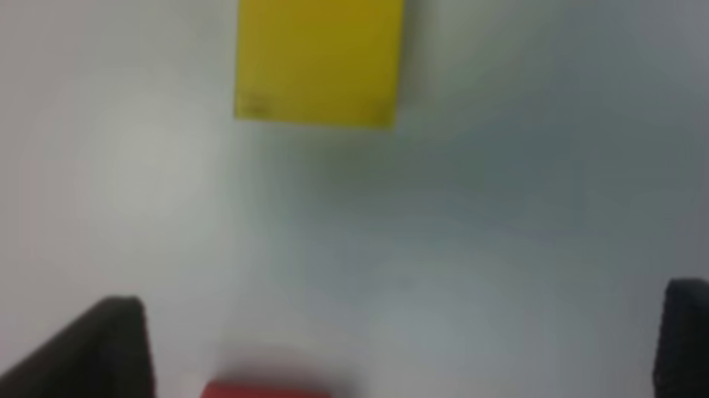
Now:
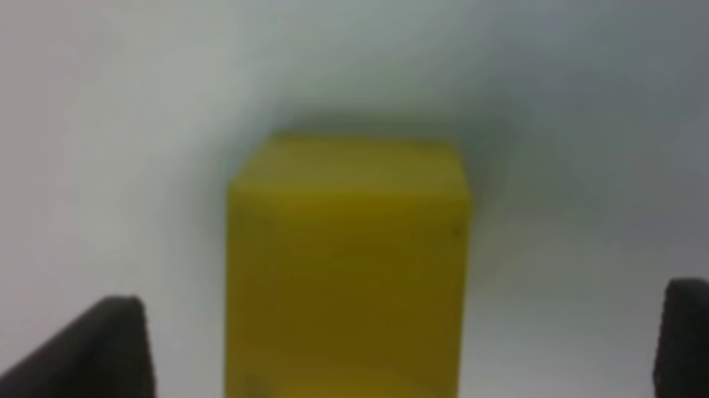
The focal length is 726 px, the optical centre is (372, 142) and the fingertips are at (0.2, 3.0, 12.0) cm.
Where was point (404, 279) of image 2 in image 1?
[359, 23]
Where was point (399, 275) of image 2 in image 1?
[356, 21]
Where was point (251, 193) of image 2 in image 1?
out of view
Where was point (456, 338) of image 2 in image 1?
[392, 66]
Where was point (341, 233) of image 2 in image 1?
out of view
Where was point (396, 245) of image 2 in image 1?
out of view
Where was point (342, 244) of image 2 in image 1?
out of view
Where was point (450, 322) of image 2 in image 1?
[388, 54]
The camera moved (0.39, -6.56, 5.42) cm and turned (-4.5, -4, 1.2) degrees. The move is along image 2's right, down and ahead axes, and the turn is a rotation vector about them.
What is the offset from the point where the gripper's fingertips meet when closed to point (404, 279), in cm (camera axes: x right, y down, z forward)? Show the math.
Match in image 1: (359, 23)
Lens distortion: small
Without the rotation = (359, 23) rotated by (4.5, 4, -1.2) degrees = (407, -37)
Disparity in y = -37 − 279 = -316 px
Pixels from centre = -37 − 142 = -179 px
Depth = (focal length × move down − pixels from centre × move ahead) ÷ disparity = (726 × (-6.56) − (-179) × 5.42) ÷ (-316) = (-4762.56 − (-970.18)) ÷ (-316) = -3792.38 ÷ (-316) = 12.0 cm
Right of the camera = (x − centre x) × depth ÷ focal length = (404 − 372) × 12.0 ÷ 726 = 0.5 cm
Down from the camera = (y − centre y) × depth ÷ focal length = (279 − 142) × 12.0 ÷ 726 = 2.3 cm
From the fingertips = (right, down, depth) − fingertips = (0.5, 2.3, 12.0) − (0.2, 3.0, 12.0) = (0.3, -0.7, 0.0) cm
Between the fingers? yes
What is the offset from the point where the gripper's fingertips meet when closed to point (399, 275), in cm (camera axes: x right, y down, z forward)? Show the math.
Match in image 1: (356, 21)
Lens distortion: small
Without the rotation = (356, 21) rotated by (4.5, 4, -1.2) degrees = (404, -39)
Disparity in y = -39 − 275 = -314 px
Pixels from centre = -39 − 142 = -181 px
Depth = (focal length × move down − pixels from centre × move ahead) ÷ disparity = (726 × (-6.56) − (-181) × 5.42) ÷ (-314) = (-4762.56 − (-981.02)) ÷ (-314) = -3781.54 ÷ (-314) = 12.0 cm
Right of the camera = (x − centre x) × depth ÷ focal length = (399 − 372) × 12.0 ÷ 726 = 0.4 cm
Down from the camera = (y − centre y) × depth ÷ focal length = (275 − 142) × 12.0 ÷ 726 = 2.2 cm
From the fingertips = (right, down, depth) − fingertips = (0.4, 2.2, 12.0) − (0.2, 3.0, 12.0) = (0.2, -0.8, 0.0) cm
Between the fingers? yes
